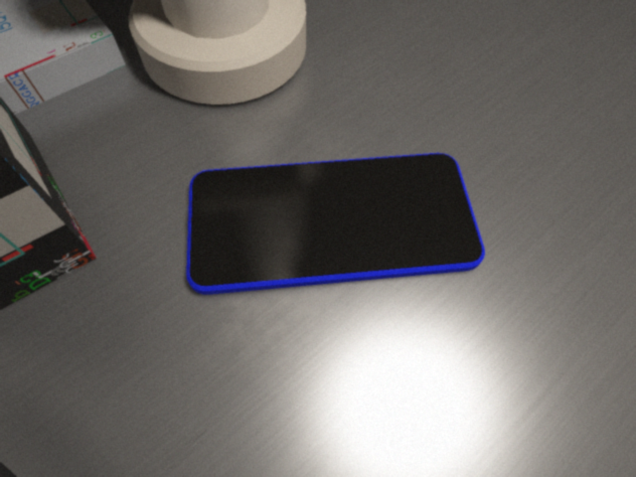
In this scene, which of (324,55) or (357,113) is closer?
(357,113)

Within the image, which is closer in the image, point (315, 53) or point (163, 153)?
point (163, 153)

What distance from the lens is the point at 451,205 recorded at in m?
0.263

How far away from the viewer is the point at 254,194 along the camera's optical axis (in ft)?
0.868

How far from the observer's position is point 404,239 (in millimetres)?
252

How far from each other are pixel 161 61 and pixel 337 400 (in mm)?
223

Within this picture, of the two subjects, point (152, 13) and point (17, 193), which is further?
point (152, 13)

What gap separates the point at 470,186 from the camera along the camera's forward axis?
28.0cm

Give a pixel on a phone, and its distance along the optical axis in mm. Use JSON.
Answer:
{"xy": [329, 223], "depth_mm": 256}

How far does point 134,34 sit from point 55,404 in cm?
22.1

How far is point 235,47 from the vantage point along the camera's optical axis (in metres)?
0.284

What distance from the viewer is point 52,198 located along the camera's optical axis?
22.8 cm

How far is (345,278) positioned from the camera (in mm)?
242

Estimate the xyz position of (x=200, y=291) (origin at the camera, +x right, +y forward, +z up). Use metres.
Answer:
(-0.061, 0.239, -0.028)

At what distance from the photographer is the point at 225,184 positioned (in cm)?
26.8

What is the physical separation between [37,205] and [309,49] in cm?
21.6

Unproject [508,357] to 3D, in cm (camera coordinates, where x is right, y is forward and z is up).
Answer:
(9.5, 23.1, -5.9)

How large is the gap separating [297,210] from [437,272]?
8.4 cm
